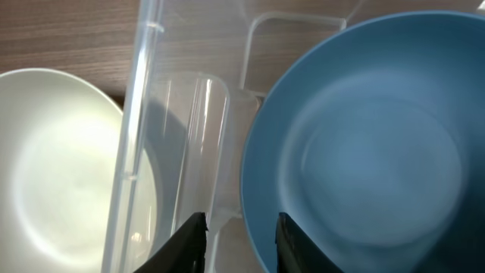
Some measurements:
As seen by the hand camera, should the hand move up or down to line up on the container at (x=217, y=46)? Reply in plain English. Up, in the image.
You're trying to reach the container. Move left or right? Reply in plain English. Confirmed: left.
Tell me the distance between the camera and the container. Reply in plain English. I'd estimate 218 mm.
